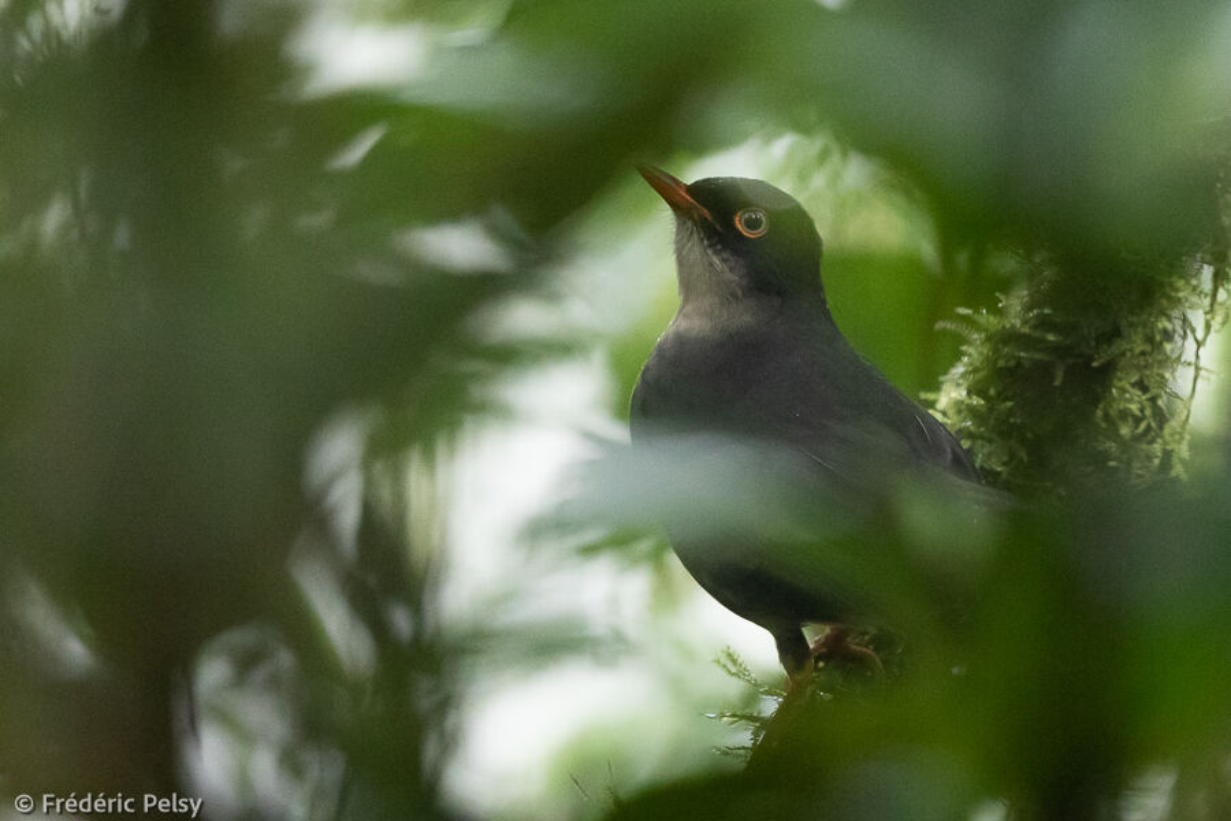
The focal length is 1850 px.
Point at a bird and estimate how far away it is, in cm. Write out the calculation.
Position in the image: (773, 396)
Edge pixels: (720, 178), (839, 650)
Size in the image = √((839 - 720)² + (650 - 178)²) = 487 px
Actual size ≈ 9.8 cm
Depth = focal length · actual size / size in the image = 1850 · 9.8 / 487 = 37.2 cm
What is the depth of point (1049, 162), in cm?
17.7
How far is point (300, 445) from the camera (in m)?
0.186
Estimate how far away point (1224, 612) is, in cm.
16.9
